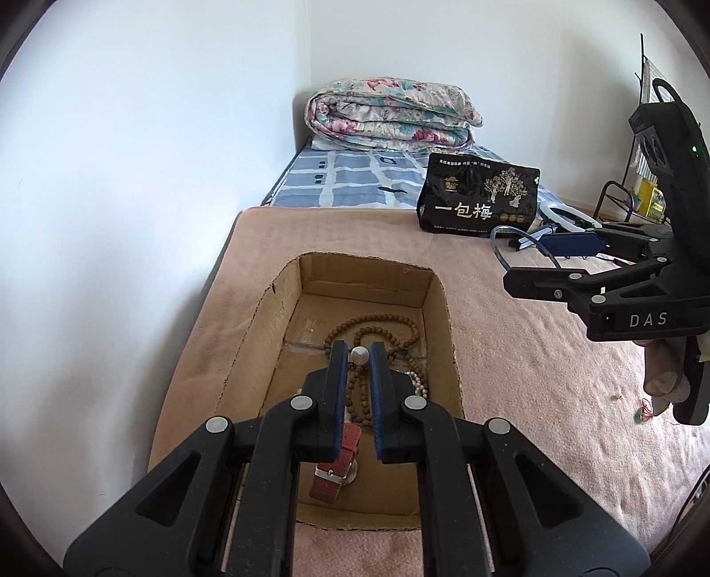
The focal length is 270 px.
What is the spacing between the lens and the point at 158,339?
0.811 feet

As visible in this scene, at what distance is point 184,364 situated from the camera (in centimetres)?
25.2

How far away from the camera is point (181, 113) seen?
252 mm

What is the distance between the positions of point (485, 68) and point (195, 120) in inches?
63.84

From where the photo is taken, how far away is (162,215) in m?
0.254

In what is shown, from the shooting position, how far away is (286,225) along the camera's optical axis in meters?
0.481

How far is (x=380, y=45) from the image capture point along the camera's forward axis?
105.3 cm

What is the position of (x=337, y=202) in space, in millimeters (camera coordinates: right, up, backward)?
(-43, 180, -607)

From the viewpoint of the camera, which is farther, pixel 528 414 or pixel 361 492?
pixel 528 414

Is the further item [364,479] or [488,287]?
[488,287]

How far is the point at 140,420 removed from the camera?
189mm

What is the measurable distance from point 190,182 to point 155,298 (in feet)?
0.546

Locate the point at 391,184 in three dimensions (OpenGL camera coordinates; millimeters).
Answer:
(94, 253, -689)

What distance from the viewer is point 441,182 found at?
0.435 m

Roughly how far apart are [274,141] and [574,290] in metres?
0.797

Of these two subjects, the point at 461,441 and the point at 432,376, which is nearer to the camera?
the point at 461,441

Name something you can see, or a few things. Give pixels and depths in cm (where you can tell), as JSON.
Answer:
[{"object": "pink blanket", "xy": [510, 354], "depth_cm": 28.2}, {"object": "small white bead", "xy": [360, 354], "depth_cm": 26.0}, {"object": "folded quilt", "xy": [390, 115], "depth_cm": 94.2}, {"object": "red watch strap", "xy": [339, 461]}, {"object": "open cardboard box", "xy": [436, 311], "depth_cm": 27.8}]

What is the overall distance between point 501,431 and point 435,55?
5.518 feet
